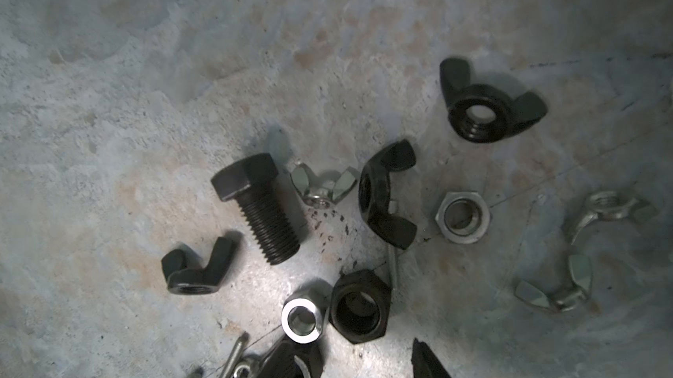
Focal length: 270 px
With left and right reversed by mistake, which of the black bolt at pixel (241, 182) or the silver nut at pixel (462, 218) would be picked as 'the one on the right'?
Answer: the black bolt
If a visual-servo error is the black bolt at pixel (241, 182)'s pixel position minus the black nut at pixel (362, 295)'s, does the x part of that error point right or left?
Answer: left
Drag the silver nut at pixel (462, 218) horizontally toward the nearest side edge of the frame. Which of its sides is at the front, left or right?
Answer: right
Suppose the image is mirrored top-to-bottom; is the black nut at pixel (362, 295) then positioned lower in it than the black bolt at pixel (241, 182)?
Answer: no
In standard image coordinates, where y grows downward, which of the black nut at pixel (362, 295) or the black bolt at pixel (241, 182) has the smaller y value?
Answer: the black bolt
